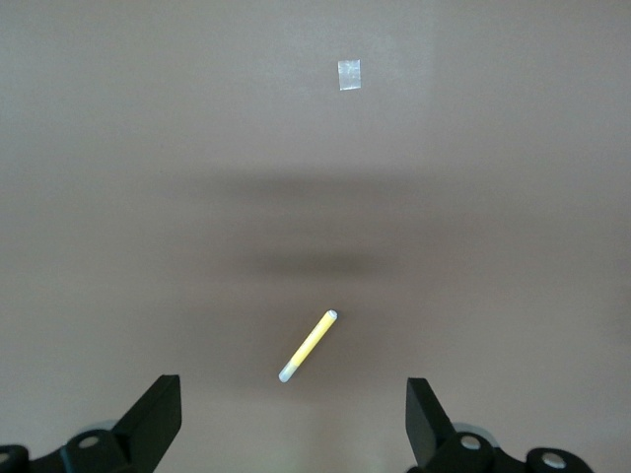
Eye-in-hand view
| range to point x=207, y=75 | 43 cm |
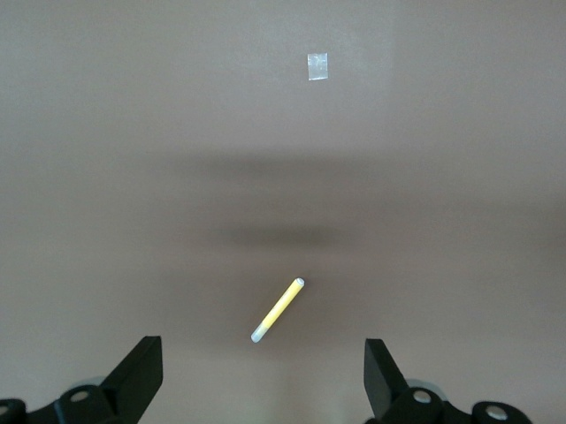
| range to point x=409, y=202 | 47 cm |
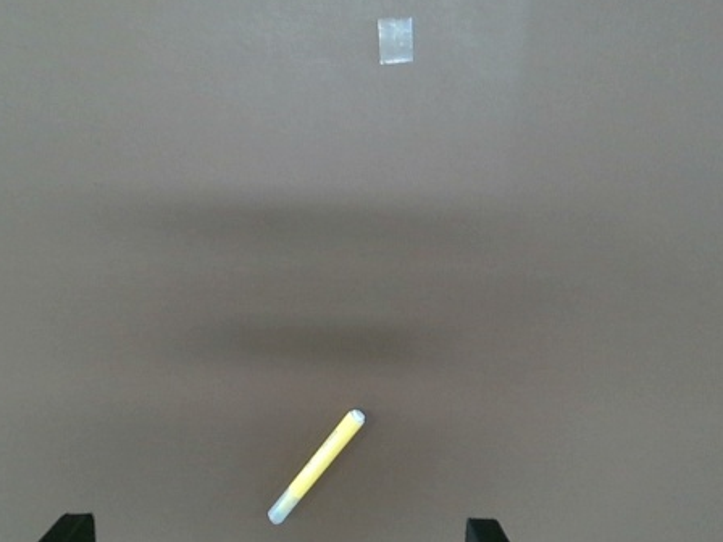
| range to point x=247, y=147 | 47 cm |
